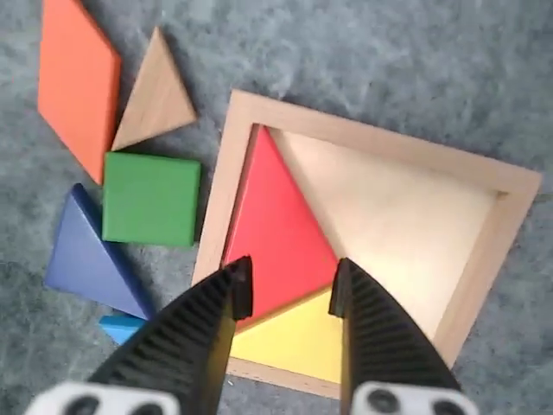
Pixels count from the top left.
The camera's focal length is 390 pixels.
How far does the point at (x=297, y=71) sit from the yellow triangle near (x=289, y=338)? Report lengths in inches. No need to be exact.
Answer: approx. 4 inches
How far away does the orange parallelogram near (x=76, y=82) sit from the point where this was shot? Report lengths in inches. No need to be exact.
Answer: approx. 6 inches
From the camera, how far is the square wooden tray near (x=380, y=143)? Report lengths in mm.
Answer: approx. 151 millimeters
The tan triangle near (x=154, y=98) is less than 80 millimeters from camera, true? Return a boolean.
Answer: false
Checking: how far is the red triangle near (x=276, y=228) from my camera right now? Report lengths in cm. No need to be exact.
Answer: approx. 16 centimeters
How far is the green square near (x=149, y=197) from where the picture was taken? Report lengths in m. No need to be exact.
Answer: approx. 0.16 meters
